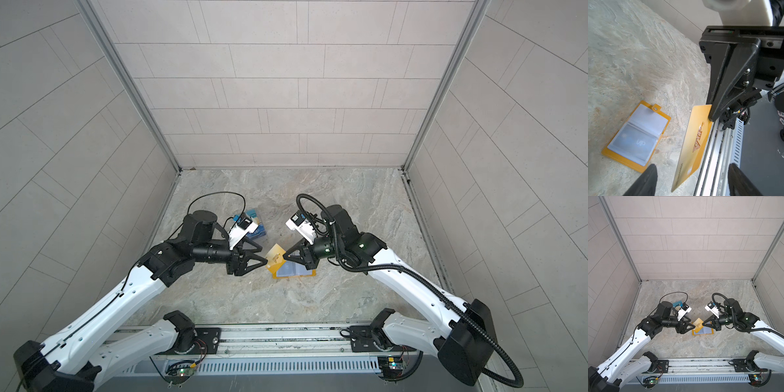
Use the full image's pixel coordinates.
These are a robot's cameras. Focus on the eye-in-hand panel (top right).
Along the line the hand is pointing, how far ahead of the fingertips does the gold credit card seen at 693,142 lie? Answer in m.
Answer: 0.029 meters
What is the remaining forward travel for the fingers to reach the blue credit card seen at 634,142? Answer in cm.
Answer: 16.3 centimeters
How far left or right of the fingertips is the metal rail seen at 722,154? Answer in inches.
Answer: Right: 4.2 inches
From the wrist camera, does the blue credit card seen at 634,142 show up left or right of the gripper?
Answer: Left
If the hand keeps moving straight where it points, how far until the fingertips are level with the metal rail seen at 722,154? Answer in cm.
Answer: 21.7 centimeters
